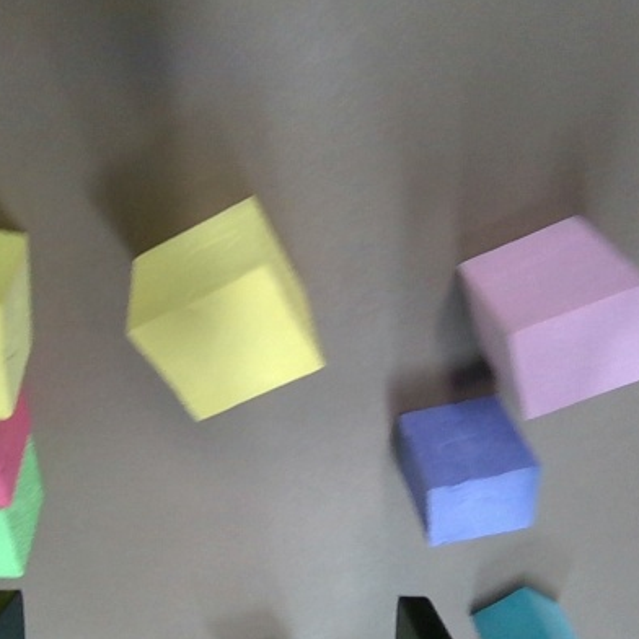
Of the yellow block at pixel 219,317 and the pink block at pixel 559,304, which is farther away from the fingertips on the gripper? the pink block
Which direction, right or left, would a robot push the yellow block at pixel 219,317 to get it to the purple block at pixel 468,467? right
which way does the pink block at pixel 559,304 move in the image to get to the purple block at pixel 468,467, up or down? down
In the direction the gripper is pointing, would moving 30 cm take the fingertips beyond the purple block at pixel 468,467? yes
